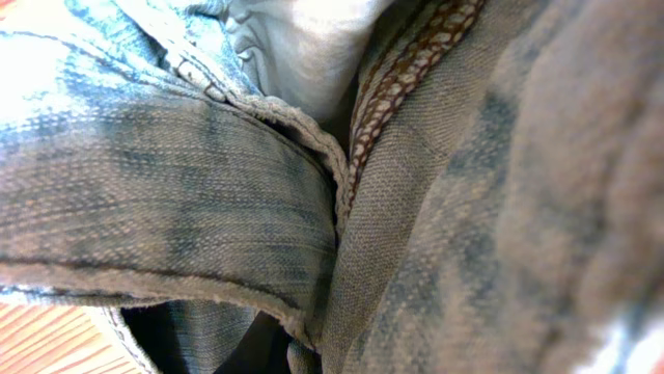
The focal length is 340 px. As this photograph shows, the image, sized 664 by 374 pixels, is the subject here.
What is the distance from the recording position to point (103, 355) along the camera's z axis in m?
0.236

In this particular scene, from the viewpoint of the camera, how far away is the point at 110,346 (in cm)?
23.5

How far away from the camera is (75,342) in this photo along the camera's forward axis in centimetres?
23.1
